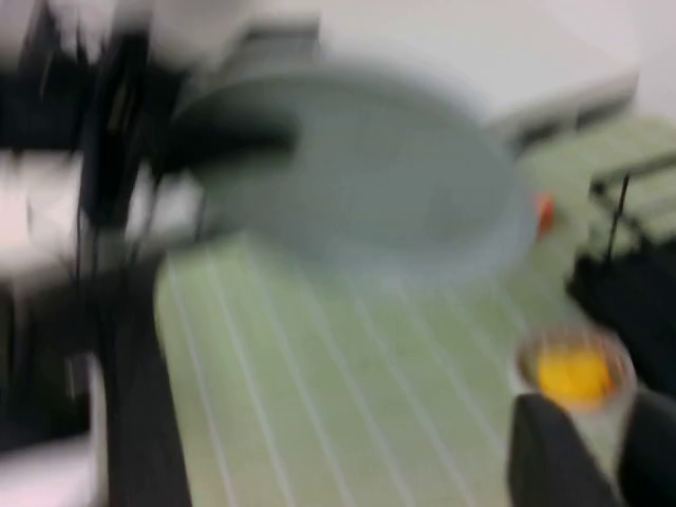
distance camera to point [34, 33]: 10.6 inches
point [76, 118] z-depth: 10.8 inches
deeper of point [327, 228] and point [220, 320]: point [220, 320]
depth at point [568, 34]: 34.0 inches
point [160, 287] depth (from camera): 26.1 inches
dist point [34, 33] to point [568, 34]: 30.3 inches
